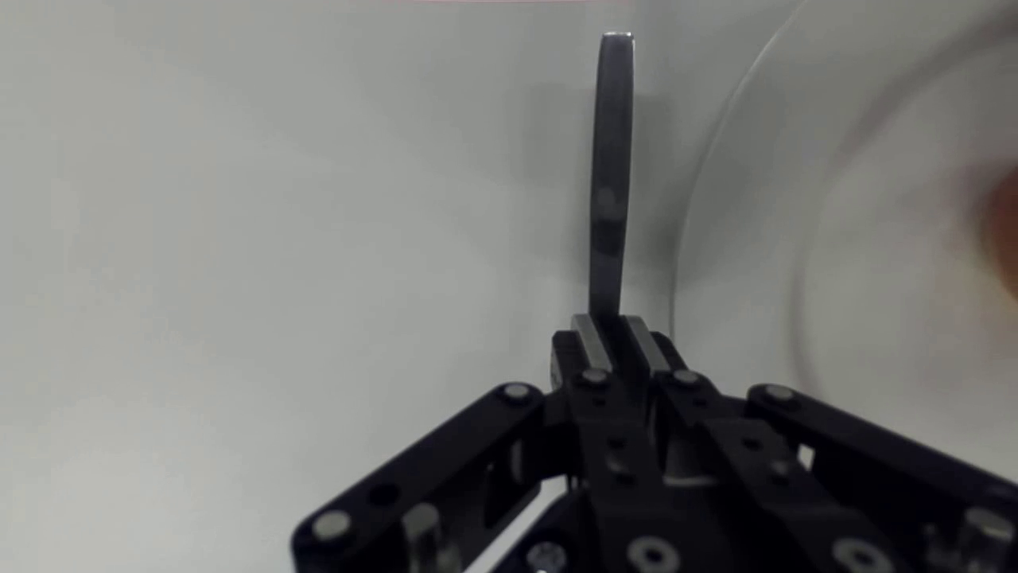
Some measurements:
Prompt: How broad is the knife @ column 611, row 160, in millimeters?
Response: Around 12 millimeters.

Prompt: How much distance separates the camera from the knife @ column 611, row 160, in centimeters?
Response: Around 16.3 centimeters.

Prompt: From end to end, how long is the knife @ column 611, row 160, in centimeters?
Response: Around 8.4 centimeters.

